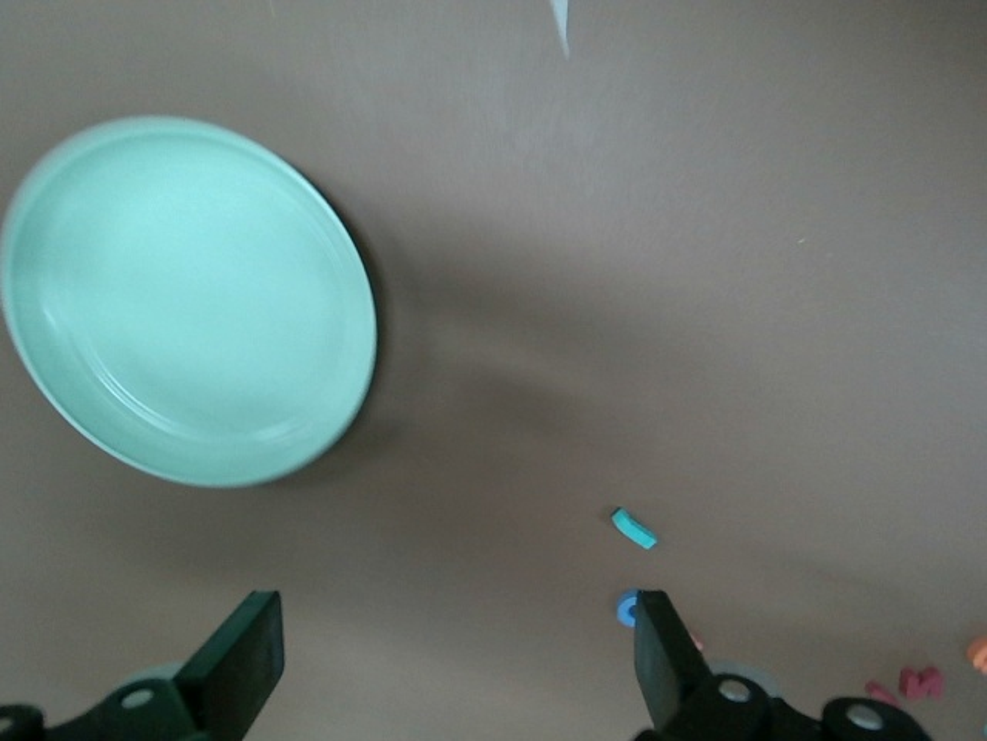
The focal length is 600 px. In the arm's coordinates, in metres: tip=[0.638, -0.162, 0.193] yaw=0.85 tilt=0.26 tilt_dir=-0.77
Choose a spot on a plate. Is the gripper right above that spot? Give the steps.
Plate: at (190, 315)
Where the gripper would land: (484, 367)
Error right in the picture ≈ -0.169 m
Error up in the picture ≈ 0.034 m
Picture right, in the arm's axes = (cos(yaw), sin(yaw)) = (cos(0.85), sin(0.85)) = (0.660, 0.751)
Picture up, in the arm's axes = (-sin(yaw), cos(yaw)) = (-0.751, 0.660)
Move = error right · picture right + error up · picture up = -0.169 · (0.660, 0.751) + 0.034 · (-0.751, 0.660) = (-0.137, -0.104) m
Goal = tip + move = (0.638, -0.162) + (-0.137, -0.104) = (0.501, -0.266) m
Length of the move = √((-0.137)² + (-0.104)²) = 0.172 m
Lined up (within 0.02 m)? 0.172 ≥ 0.02, so no
